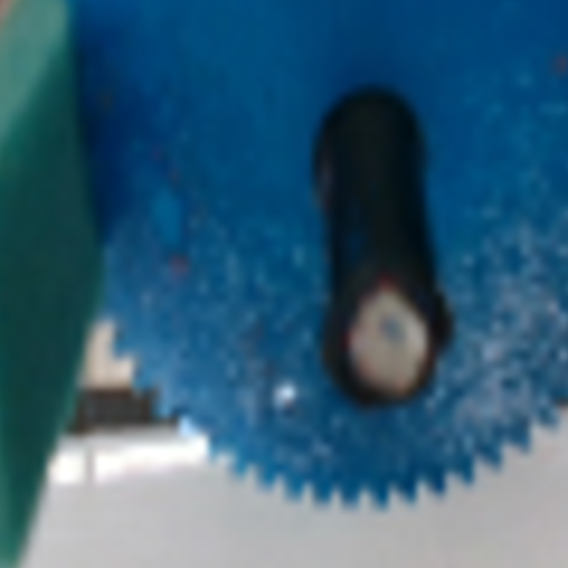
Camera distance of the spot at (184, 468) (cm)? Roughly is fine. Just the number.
42
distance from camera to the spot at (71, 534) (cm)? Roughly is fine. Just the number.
45
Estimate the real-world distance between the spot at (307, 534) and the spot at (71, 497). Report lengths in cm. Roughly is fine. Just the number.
15
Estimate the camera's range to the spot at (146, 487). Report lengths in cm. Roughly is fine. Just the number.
43
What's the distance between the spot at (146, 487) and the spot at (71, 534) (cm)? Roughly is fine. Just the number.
7
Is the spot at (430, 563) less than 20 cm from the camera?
No
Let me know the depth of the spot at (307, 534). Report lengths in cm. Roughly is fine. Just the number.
44
